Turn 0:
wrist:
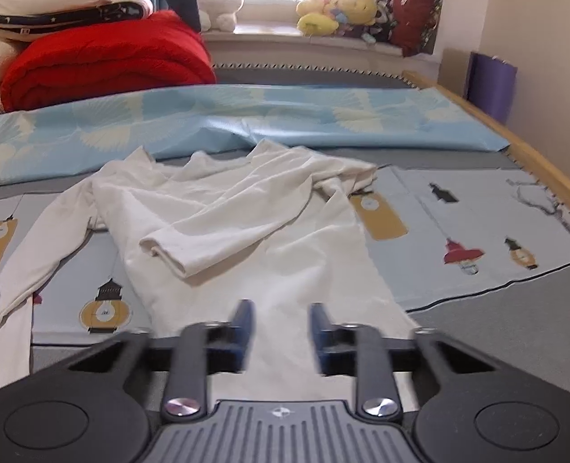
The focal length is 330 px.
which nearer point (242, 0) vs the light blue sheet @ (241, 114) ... The light blue sheet @ (241, 114)
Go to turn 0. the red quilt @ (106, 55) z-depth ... 60.1 cm
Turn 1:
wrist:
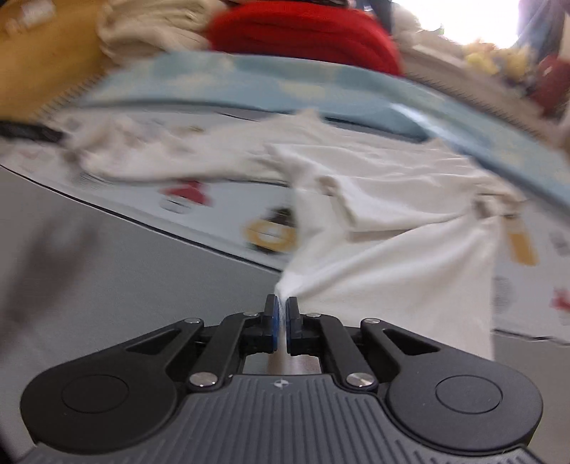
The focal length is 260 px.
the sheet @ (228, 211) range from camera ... 33.8 cm
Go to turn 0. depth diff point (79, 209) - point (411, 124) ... -35.7 cm
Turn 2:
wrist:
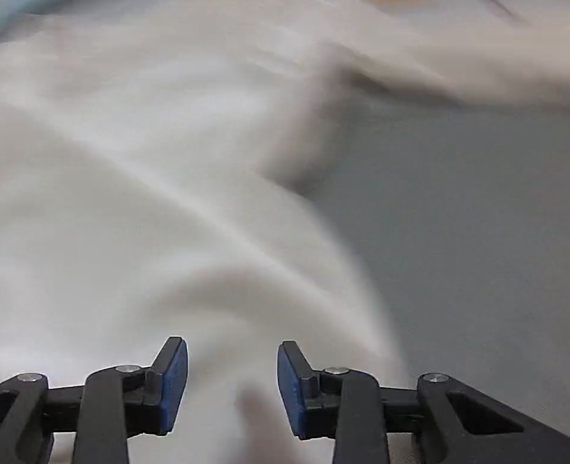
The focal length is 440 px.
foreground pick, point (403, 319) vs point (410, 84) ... Point (403, 319)
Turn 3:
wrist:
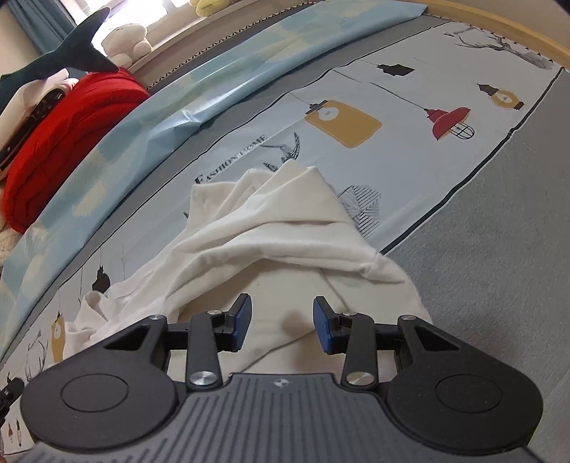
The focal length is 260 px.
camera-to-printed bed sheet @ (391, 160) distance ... 26.5 cm
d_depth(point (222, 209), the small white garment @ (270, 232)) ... 9.3 cm
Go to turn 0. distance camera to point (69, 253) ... 38.7 cm
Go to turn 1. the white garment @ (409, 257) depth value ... 23.2 cm
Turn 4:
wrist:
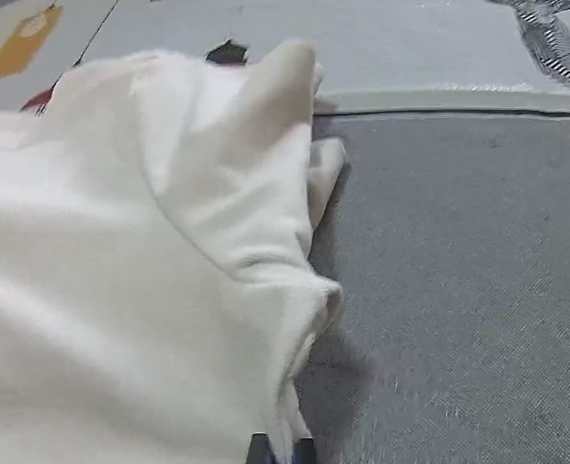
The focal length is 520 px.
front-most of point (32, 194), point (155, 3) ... Point (32, 194)
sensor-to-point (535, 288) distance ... 21.4 cm
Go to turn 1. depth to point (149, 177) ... 38.6 cm
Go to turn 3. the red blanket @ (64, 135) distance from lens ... 45.5 cm
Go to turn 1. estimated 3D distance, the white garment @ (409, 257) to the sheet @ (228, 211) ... 22.4 cm
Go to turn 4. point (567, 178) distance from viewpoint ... 24.6 cm
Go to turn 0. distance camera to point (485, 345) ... 32.7 cm
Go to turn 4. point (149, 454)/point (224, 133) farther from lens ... Point (224, 133)
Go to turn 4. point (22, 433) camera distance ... 16.6 cm
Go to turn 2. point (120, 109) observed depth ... 36.6 cm
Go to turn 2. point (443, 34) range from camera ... 34.9 cm
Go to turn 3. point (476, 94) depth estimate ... 26.4 cm
